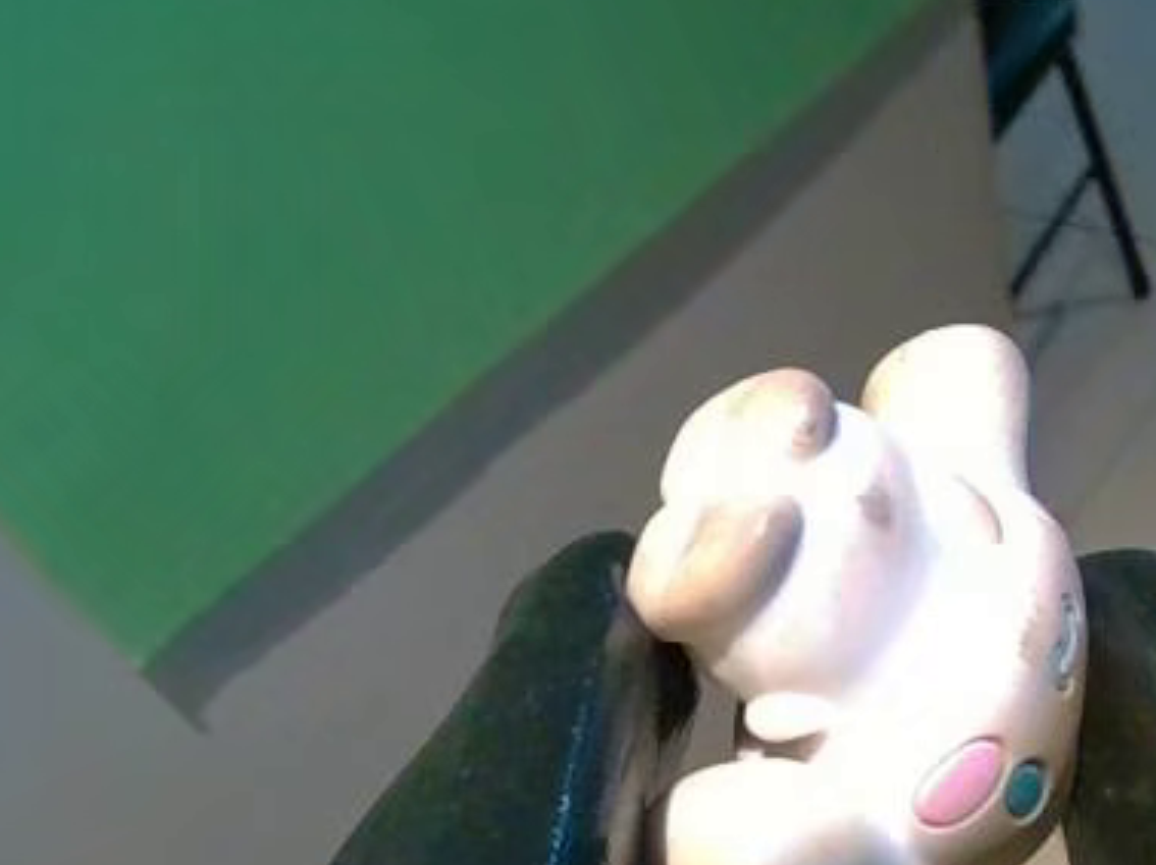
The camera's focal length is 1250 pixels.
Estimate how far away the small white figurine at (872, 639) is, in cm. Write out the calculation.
Real span ≈ 2.7 cm
Endpoints: (696, 661), (1084, 614)
Apparent span = √((1084 − 696)² + (661 − 614)²) = 391 px
Distance = focal length × real span ÷ apparent span = 1250 × 2.7 ÷ 391 = 8.6 cm
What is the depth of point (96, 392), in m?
0.420
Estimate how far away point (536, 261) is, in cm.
56.1
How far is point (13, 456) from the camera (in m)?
0.406
